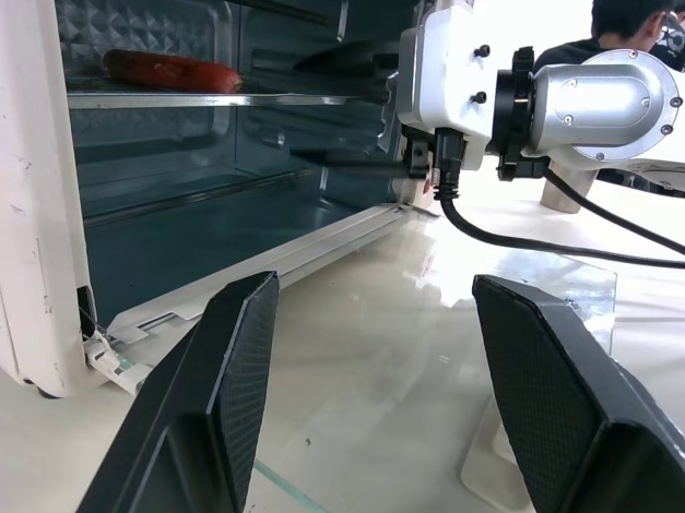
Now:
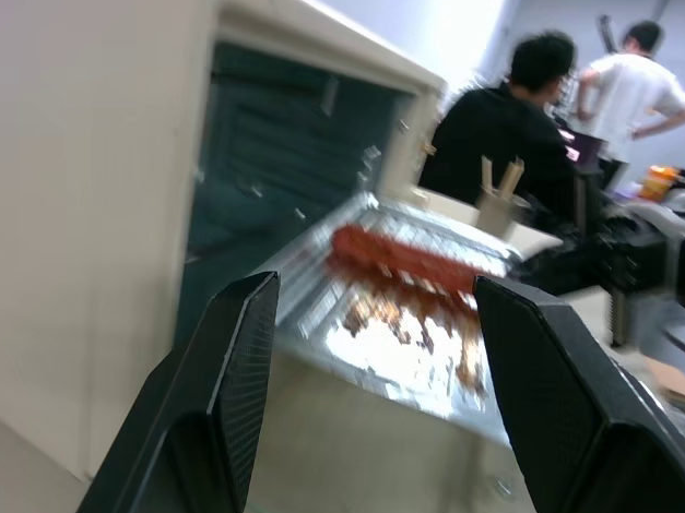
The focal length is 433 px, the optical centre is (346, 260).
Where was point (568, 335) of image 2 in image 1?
on the gripper
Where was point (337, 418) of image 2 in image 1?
[350, 352]
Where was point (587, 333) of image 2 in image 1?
on the gripper
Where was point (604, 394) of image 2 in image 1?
on the gripper
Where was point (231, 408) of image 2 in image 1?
on the gripper
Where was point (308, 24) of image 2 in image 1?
out of view
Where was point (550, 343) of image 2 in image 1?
on the gripper
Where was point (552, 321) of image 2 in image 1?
on the gripper
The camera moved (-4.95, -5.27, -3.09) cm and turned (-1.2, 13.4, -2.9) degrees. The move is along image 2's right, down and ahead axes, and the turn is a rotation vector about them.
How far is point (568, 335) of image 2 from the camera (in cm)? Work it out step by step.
In image 1: it moves with the camera, so can't triangulate
Depth by eye ≈ 7.0 cm
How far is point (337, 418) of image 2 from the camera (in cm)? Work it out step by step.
In image 1: (350, 352)
Lens distortion: small
With the camera's turn undone = (350, 352) rotated by (1.2, -13.4, 2.9) degrees = (243, 342)
Disparity in x = 243 - 337 = -94 px
Pixels from centre = 243 - 346 = -103 px
Depth = (focal length * move right - pixels from centre * move ahead) / disparity = (433 * (-4.95) - (-103) * (-3.09)) / (-94) = (-2143.35 - 318.27) / (-94) = -2461.62 / (-94) = 26.2 cm
